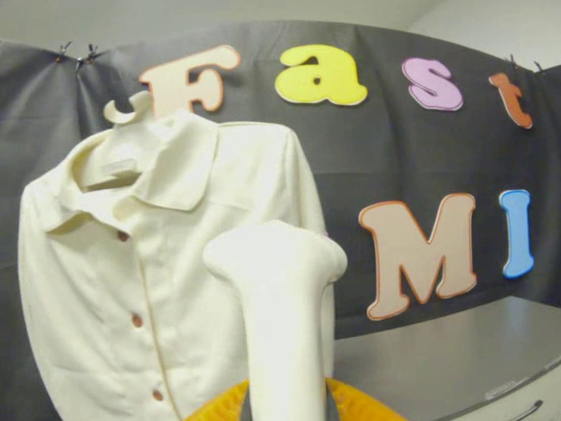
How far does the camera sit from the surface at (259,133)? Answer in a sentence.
Along the camera's viewing axis, the surface at (259,133) is 32.6 cm out.
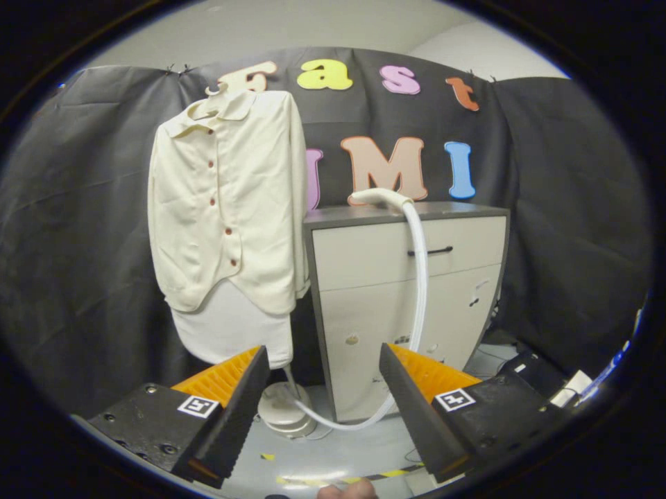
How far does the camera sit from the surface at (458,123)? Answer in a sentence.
Along the camera's viewing axis, the surface at (458,123) is 79.1 cm out.
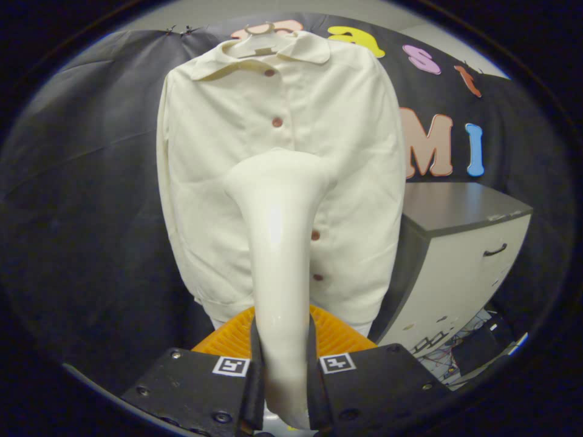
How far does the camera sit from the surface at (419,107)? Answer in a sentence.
Along the camera's viewing axis, the surface at (419,107) is 51.3 cm out.
